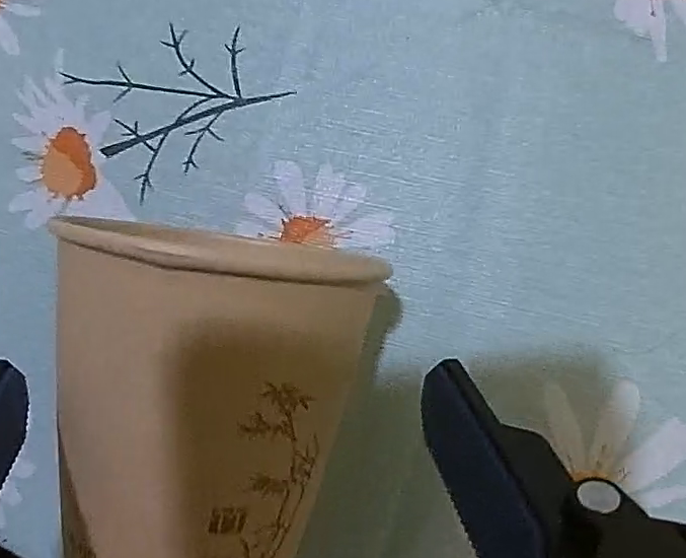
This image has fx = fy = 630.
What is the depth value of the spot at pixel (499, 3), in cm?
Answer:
15.8
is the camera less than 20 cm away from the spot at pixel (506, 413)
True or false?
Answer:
true
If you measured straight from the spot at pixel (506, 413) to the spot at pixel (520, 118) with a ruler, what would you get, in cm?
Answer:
7.5
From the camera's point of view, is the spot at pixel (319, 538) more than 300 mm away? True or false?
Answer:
false
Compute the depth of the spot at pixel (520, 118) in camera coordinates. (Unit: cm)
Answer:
15.6
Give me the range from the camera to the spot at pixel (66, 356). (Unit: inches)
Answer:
4.1
